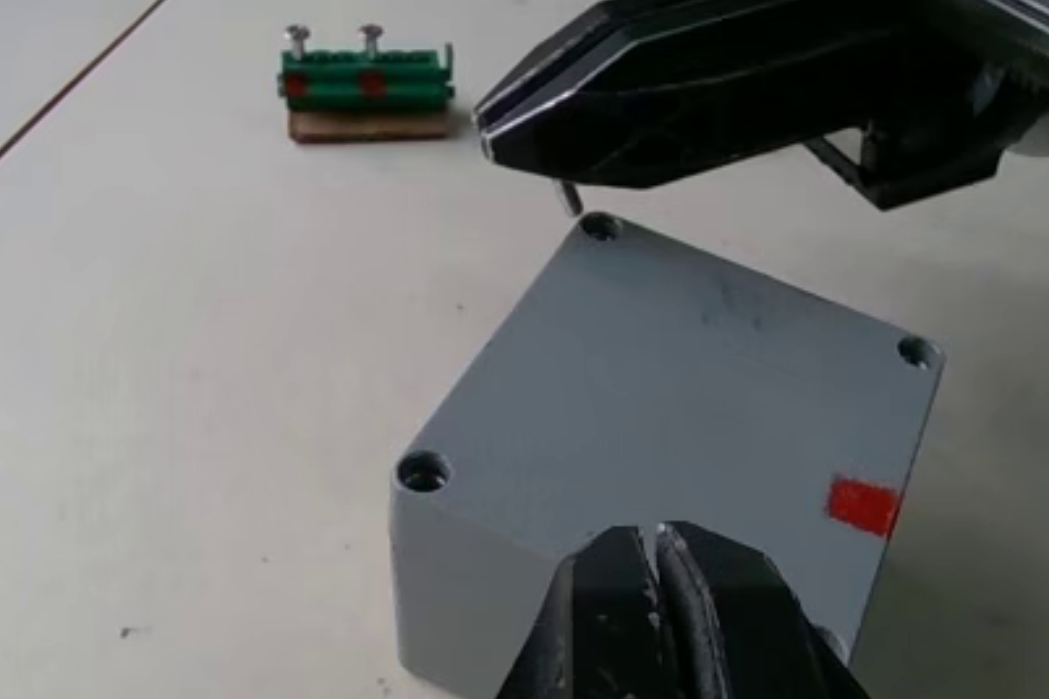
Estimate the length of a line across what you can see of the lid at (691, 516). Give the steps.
Real span ≈ 6.8 cm
Edge pixels: (433, 415), (871, 587)
Span in pixels = sqrt((871 - 433)^2 + (587 - 415)^2) = 471 px
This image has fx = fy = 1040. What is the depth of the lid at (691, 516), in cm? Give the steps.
Depth = focal length * real span / span in pixels = 1040 * 6.8 / 471 = 15.0 cm
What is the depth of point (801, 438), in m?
0.157
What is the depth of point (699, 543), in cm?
8.5
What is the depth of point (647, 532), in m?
0.143
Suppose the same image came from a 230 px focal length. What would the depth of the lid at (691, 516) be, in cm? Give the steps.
Depth = focal length * real span / span in pixels = 230 * 6.8 / 471 = 3.3 cm
